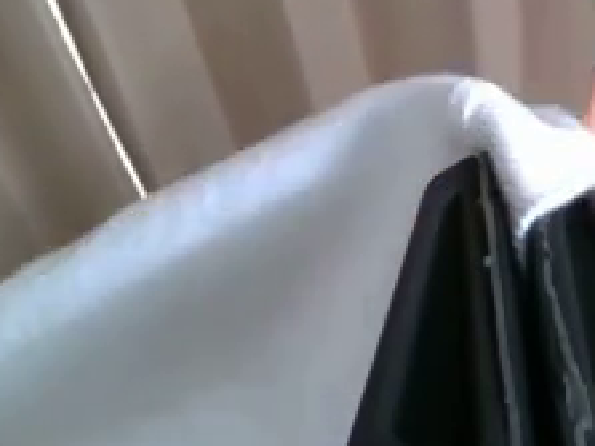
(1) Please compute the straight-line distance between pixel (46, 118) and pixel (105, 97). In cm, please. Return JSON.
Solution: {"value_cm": 5.6}
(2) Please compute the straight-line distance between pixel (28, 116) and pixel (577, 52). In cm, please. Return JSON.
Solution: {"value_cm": 60.8}
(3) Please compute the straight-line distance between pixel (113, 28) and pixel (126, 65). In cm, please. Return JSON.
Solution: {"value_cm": 4.0}
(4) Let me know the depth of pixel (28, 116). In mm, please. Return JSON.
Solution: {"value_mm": 849}
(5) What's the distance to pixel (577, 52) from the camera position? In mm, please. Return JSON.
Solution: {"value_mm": 1000}
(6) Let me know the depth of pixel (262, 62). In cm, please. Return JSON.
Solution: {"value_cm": 89.2}
